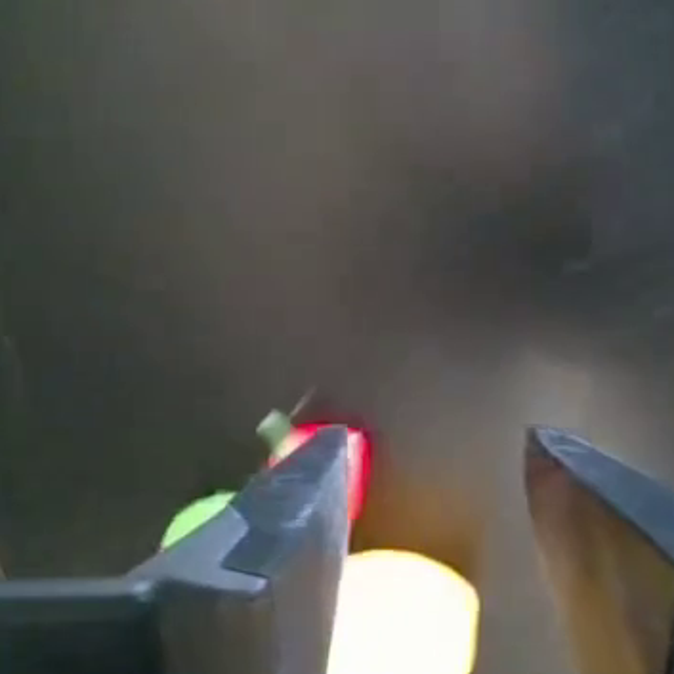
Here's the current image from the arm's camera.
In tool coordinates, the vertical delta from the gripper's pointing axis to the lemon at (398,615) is 7 cm down.
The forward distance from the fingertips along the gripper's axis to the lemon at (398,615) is 3 cm.
